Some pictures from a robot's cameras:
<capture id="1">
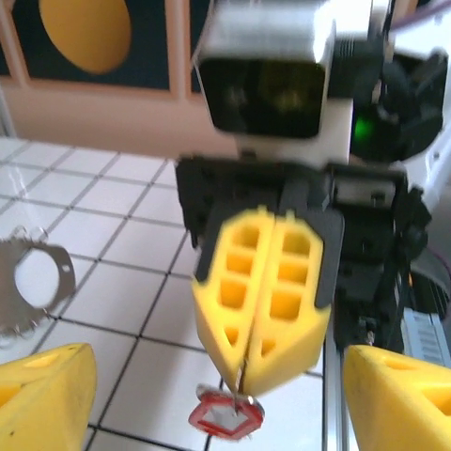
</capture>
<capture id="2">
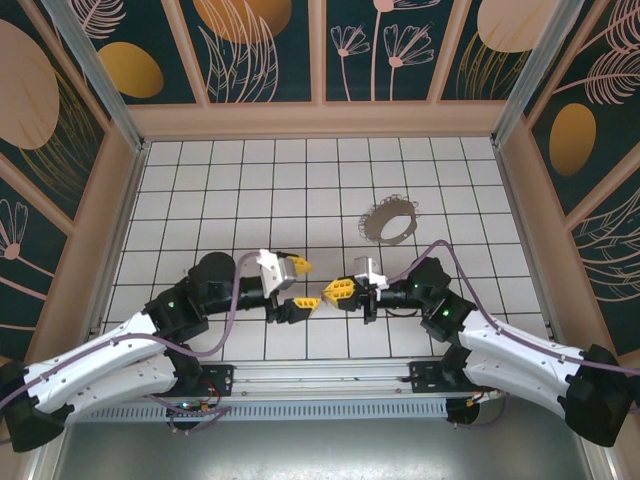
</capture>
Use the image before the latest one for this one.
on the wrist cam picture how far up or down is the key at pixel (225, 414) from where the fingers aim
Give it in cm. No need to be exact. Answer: down by 5 centimetres
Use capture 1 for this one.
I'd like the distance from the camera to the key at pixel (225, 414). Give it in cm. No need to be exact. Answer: 13 centimetres
